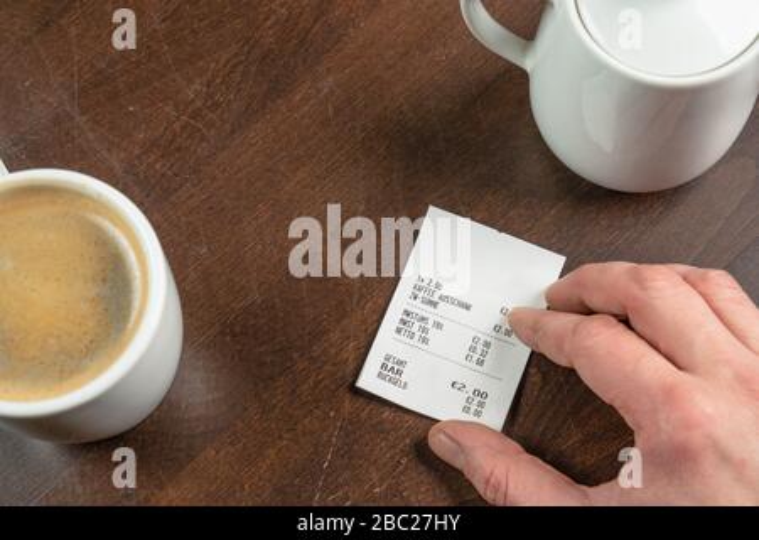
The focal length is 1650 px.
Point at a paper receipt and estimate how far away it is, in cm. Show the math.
Location: (457, 321)
Opposite edges: (420, 412), (496, 232)
Size in the image = √((496 − 420)² + (412 − 232)²) = 195 px
Actual size ≈ 8.0 cm
Distance = focal length × actual size ÷ size in the image = 1650 × 8.0 ÷ 195 = 67.7 cm
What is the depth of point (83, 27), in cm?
71.2
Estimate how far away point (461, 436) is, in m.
0.65
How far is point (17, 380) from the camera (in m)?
0.60
